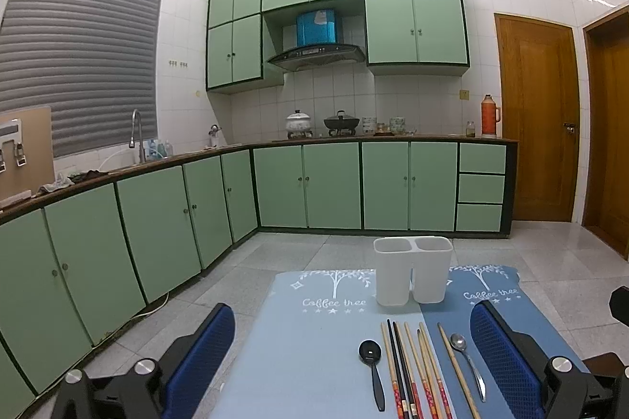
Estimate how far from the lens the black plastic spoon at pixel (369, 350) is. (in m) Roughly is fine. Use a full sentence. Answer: The range from the camera to the black plastic spoon at pixel (369, 350) is 0.43 metres.
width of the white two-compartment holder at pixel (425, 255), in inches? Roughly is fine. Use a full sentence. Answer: The breadth of the white two-compartment holder at pixel (425, 255) is about 6 inches.
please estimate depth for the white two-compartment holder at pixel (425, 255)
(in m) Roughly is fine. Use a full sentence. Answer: In camera coordinates, the white two-compartment holder at pixel (425, 255) has a depth of 0.54 metres.
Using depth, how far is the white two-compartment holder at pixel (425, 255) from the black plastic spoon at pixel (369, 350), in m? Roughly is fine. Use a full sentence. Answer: The distance of the white two-compartment holder at pixel (425, 255) from the black plastic spoon at pixel (369, 350) is about 0.20 metres.
